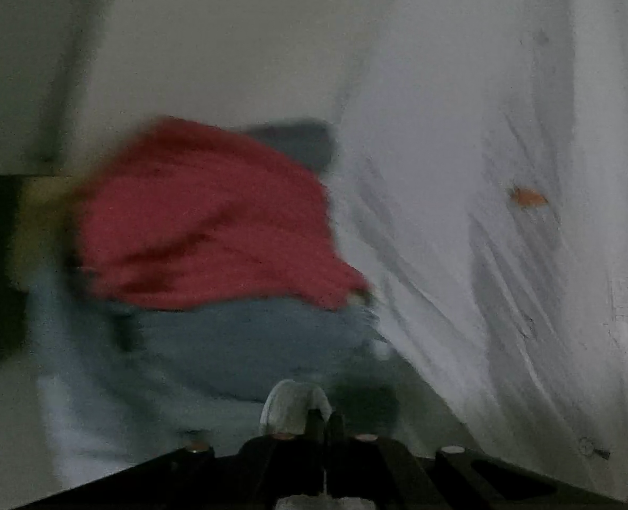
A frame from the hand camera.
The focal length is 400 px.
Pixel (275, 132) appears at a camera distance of 21.3 inches.
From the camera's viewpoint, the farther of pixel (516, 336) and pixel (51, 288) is pixel (516, 336).
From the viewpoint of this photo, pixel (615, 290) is 14.9 inches away.
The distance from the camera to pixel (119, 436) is 9.9 inches.
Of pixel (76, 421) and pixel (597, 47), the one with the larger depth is pixel (597, 47).
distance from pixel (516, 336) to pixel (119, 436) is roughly 19.2 inches
